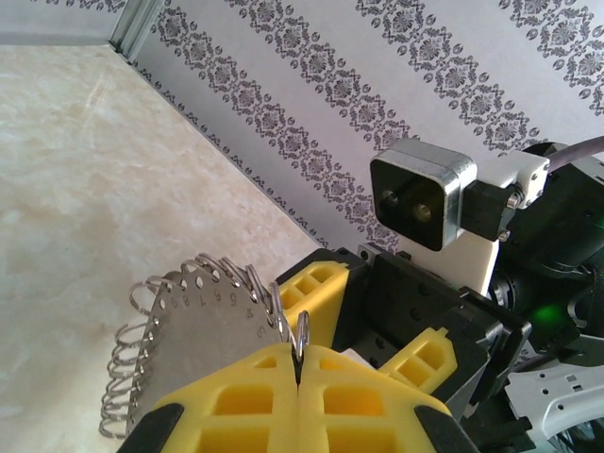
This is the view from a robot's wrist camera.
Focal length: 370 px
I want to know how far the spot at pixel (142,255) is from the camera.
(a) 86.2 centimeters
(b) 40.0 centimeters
(b) 40.0 centimeters
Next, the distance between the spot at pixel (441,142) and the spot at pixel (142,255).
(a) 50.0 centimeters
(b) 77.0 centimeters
(a) 50.0 centimeters
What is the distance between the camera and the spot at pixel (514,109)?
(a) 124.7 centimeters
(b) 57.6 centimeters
(b) 57.6 centimeters
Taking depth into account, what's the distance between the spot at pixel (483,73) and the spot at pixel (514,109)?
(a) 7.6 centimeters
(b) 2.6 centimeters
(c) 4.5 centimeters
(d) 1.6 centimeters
(a) 7.6 centimeters
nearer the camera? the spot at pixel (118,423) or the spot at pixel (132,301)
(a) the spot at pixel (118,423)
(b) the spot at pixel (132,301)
(a) the spot at pixel (118,423)
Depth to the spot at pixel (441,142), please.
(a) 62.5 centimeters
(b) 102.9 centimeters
(a) 62.5 centimeters
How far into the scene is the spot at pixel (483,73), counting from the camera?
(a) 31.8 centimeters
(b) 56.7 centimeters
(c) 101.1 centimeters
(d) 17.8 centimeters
(b) 56.7 centimeters
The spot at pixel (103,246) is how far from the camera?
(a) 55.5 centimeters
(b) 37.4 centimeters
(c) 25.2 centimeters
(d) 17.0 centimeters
(b) 37.4 centimeters
